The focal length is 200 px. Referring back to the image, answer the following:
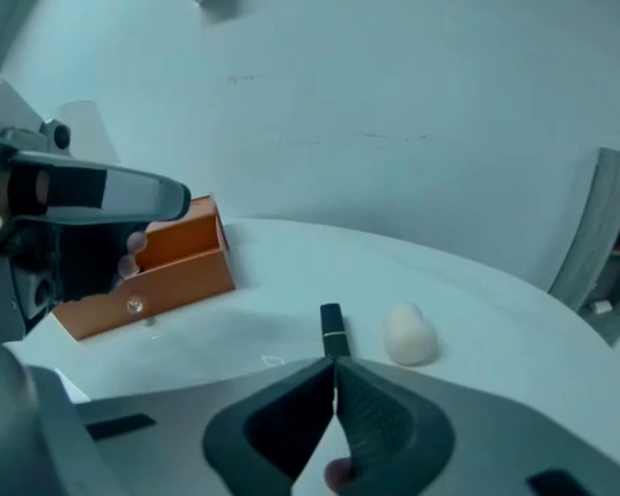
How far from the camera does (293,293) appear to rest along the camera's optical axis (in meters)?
0.241

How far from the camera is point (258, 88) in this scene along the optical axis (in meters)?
0.363

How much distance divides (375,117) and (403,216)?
22.1 cm

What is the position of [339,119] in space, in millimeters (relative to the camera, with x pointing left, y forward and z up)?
(-53, 366, 255)

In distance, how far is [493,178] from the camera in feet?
1.117

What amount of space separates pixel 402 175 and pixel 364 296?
0.298 m

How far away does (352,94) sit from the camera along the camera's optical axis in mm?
338

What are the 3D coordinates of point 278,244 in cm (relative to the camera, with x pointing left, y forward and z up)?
(5.4, 35.6, 0.6)

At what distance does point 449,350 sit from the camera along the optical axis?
0.480 feet

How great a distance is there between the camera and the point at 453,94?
28.9cm

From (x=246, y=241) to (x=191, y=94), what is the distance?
376 mm

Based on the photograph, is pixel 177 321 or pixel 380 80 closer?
pixel 177 321

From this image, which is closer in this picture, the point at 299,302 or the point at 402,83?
the point at 299,302

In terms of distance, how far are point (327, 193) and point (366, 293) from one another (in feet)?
0.905

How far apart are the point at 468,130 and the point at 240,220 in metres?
0.548

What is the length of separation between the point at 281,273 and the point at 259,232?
0.159m

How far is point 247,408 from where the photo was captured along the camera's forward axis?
0.060 m

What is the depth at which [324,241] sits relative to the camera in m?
0.352

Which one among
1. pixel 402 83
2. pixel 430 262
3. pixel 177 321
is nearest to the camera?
pixel 177 321

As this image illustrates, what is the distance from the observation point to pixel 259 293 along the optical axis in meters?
0.246

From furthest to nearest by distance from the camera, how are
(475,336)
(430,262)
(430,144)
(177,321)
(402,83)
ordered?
(430,144)
(402,83)
(430,262)
(177,321)
(475,336)

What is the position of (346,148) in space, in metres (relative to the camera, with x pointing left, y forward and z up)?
(-0.071, 0.390, 0.205)

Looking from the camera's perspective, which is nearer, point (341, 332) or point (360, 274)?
point (341, 332)
